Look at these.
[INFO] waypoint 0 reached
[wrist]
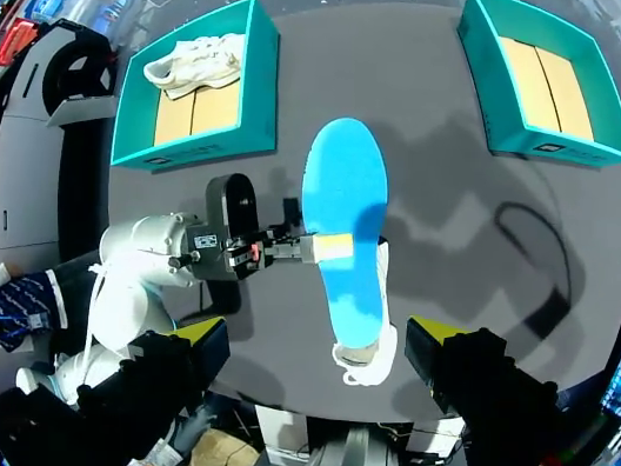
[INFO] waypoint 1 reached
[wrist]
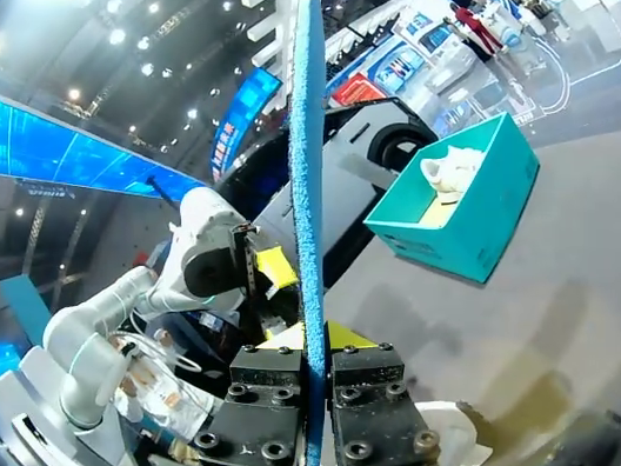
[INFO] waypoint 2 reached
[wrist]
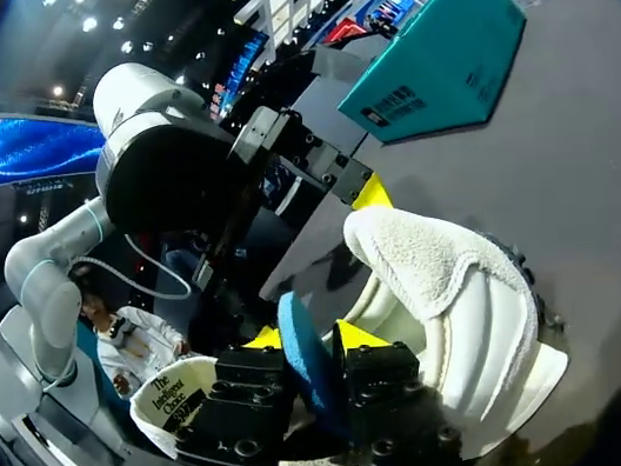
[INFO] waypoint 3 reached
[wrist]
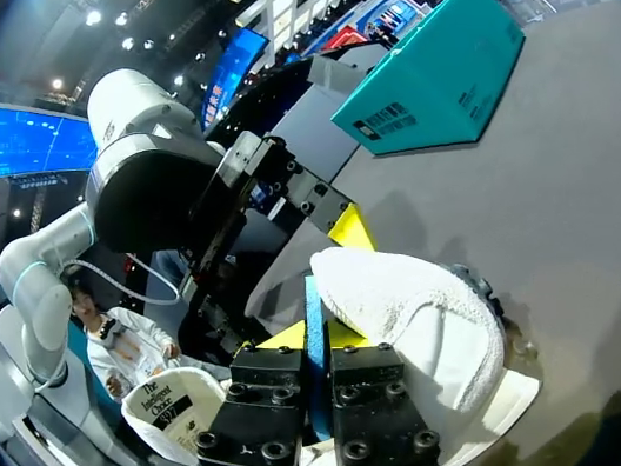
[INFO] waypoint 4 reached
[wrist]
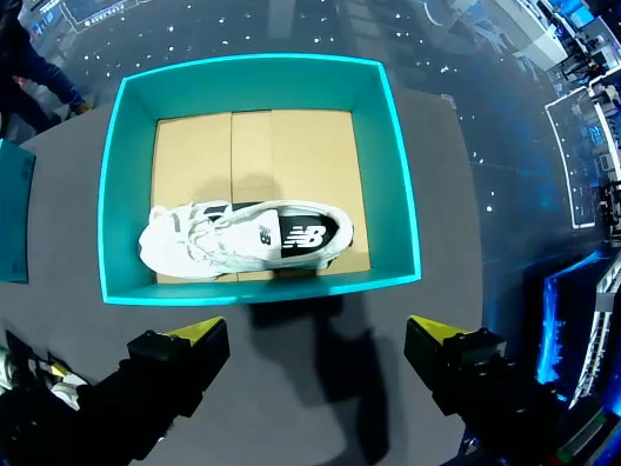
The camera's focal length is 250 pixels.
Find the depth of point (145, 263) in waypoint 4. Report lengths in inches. 11.5 inches
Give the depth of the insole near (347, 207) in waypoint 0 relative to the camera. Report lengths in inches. 9.7 inches
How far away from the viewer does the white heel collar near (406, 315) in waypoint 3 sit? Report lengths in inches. 3.1 inches
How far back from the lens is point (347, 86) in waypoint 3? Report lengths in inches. 26.7 inches
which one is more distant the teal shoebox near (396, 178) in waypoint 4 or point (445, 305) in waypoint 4 point (445, 305) in waypoint 4
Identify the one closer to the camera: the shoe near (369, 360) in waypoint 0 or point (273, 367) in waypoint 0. the shoe near (369, 360) in waypoint 0
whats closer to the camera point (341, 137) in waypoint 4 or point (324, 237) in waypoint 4 point (324, 237) in waypoint 4
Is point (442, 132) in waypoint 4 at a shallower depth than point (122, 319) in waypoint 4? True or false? false
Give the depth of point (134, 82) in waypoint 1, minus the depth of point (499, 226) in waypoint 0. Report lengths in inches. 126.2 inches
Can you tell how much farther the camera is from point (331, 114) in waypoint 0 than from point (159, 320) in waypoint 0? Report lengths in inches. 6.4 inches
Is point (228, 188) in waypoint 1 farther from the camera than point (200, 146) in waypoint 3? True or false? true
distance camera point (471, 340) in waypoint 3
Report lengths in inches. 2.9 inches
